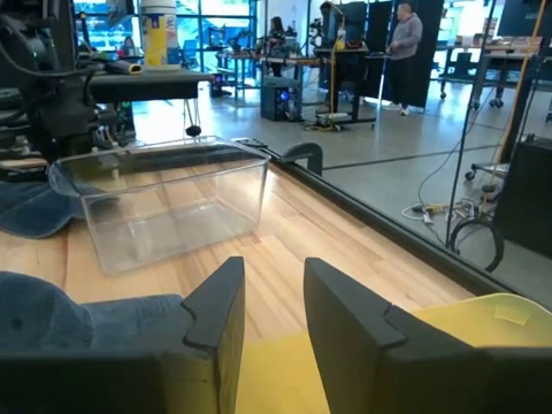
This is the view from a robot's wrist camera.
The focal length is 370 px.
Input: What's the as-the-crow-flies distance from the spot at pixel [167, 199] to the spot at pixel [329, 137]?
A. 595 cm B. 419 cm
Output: B
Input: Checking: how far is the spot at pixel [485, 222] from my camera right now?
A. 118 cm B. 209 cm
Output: B
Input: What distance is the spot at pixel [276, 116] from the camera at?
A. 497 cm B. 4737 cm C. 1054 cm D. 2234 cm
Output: A
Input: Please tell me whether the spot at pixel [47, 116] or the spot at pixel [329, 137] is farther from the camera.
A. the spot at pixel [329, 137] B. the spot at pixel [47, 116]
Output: A
